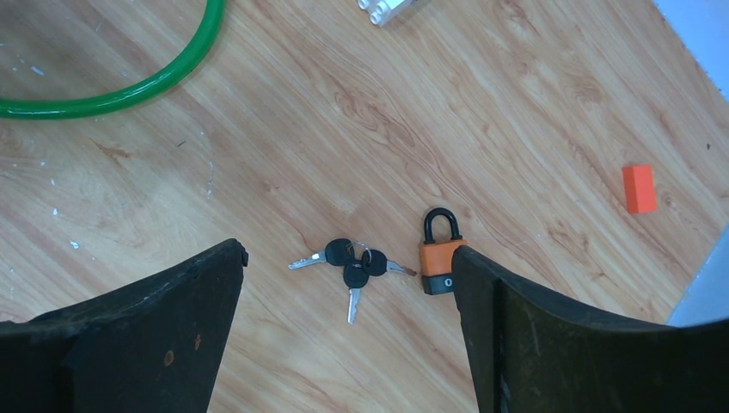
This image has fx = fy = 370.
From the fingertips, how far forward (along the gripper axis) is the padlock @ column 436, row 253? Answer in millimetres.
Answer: Roughly 89 mm ahead of the tips.
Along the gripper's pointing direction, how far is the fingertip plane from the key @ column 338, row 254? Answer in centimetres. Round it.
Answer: Approx. 8 cm.
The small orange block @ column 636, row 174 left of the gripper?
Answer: No.
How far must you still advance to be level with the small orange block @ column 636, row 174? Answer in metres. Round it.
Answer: Around 0.19 m forward.
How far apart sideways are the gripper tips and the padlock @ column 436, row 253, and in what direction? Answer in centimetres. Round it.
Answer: Looks like 7 cm right.
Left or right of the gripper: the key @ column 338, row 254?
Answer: The key @ column 338, row 254? left.
